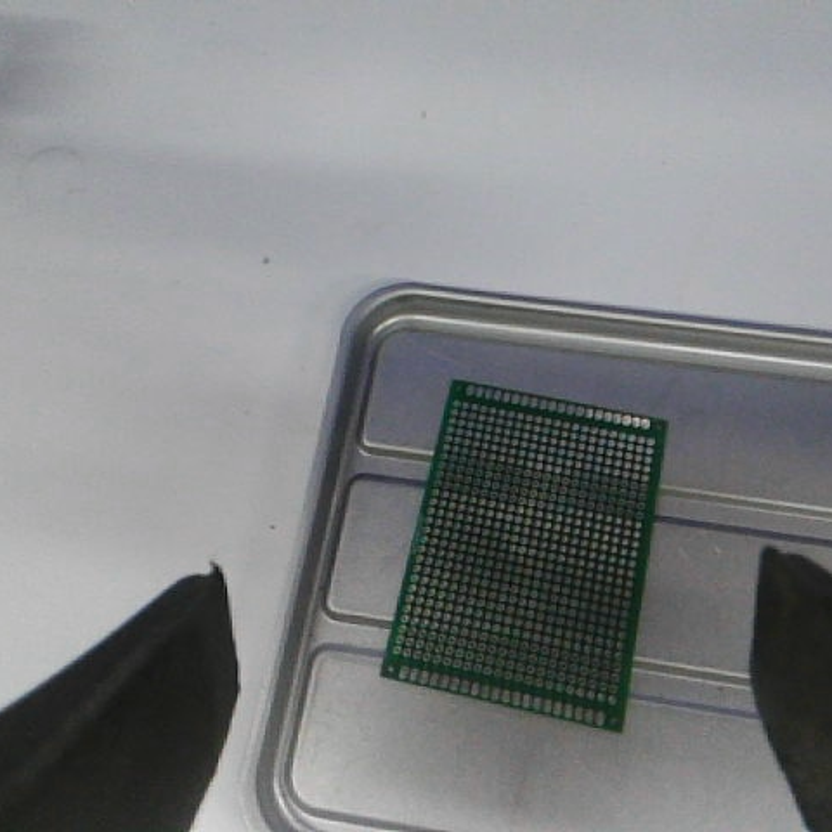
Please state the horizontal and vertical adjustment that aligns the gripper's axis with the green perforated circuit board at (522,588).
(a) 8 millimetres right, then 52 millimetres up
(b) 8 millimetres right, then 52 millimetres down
b
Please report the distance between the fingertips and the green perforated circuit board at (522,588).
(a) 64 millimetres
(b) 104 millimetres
b
